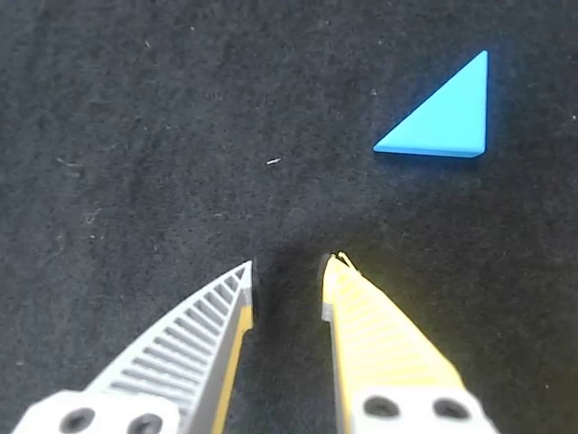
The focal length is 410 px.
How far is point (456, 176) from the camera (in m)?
0.138
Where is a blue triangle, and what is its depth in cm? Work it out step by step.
Location: (442, 112)
Edges: (428, 98), (478, 156)
Span in pixels = √((478 - 428)² + (156 - 98)²) = 77 px
True span ≈ 2.4 cm
Depth = focal length · true span / span in pixels = 410 · 2.4 / 77 = 12.8 cm
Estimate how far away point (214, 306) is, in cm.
10.7
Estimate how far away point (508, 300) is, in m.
0.138
